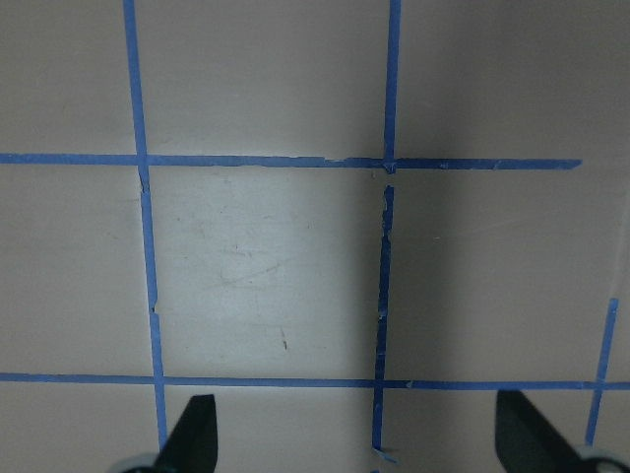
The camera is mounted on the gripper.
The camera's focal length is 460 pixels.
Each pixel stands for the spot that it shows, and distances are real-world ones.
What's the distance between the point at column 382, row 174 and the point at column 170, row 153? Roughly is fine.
roughly 0.21 m
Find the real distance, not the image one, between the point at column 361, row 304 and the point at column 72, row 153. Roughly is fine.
roughly 0.32 m
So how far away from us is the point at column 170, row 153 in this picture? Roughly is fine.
roughly 0.44 m
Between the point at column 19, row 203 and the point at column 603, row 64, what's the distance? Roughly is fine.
roughly 0.58 m
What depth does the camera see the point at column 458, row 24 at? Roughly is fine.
roughly 0.41 m
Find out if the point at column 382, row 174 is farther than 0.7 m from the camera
no
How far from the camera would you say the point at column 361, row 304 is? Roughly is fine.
roughly 0.48 m
